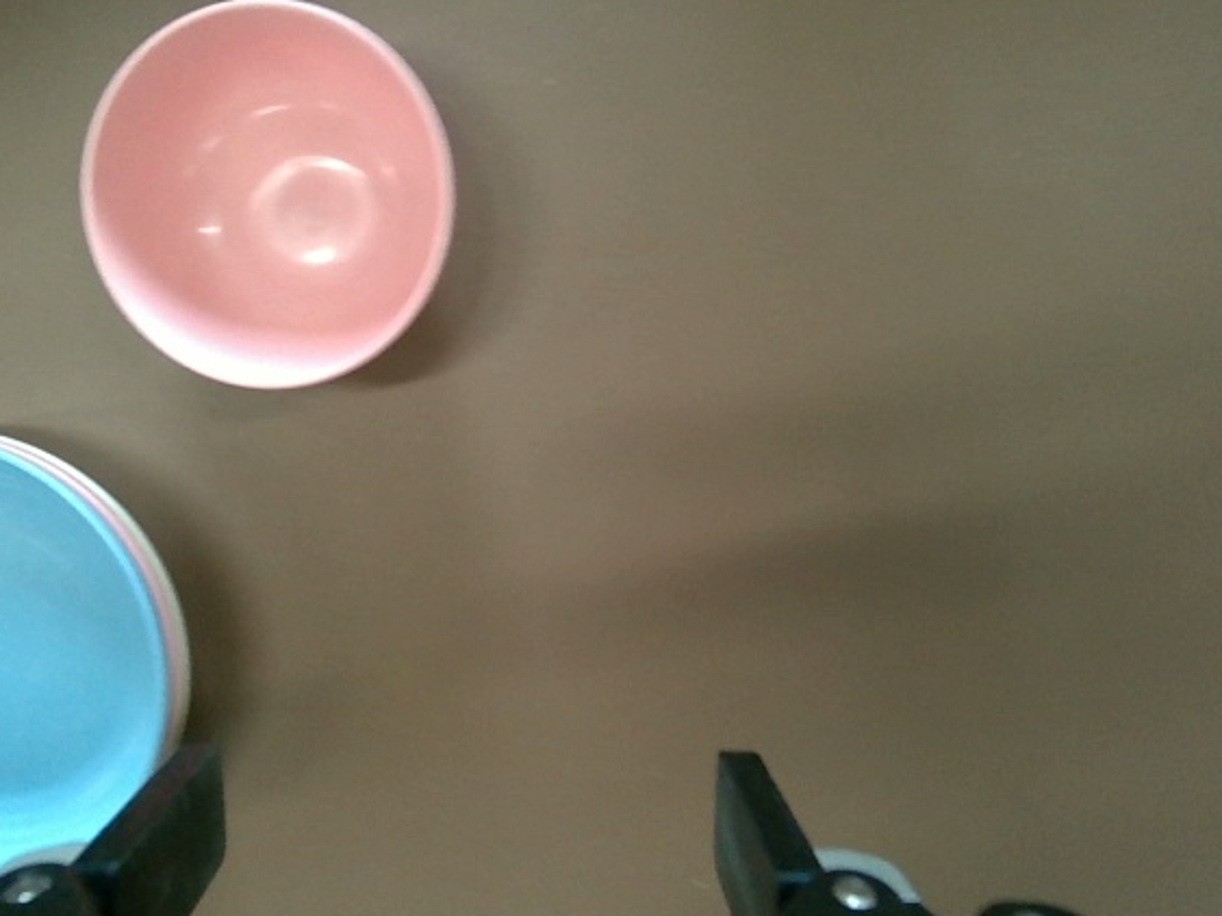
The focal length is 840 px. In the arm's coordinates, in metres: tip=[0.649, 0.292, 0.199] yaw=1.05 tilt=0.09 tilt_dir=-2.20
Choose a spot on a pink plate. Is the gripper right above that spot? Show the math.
Pink plate: pixel (166, 595)
Going straight down, the gripper lands at: (545, 553)
Offset right in the image ≈ -0.156 m
Offset up in the image ≈ -0.012 m
Image right, in the arm's axes = (cos(yaw), sin(yaw)) = (cos(1.05), sin(1.05)) = (0.498, 0.867)
Image up, in the arm's axes = (-sin(yaw), cos(yaw)) = (-0.867, 0.498)
Move = offset right × image right + offset up × image up = -0.156 × (0.498, 0.867) + (-0.012) × (-0.867, 0.498) = (-0.067, -0.141) m
Target = tip + move = (0.649, 0.292) + (-0.067, -0.141) = (0.582, 0.151) m
Distance to move = √((-0.067)² + (-0.141)²) = 0.156 m
Lined up (within 0.02 m)? 0.156 ≥ 0.02, so no
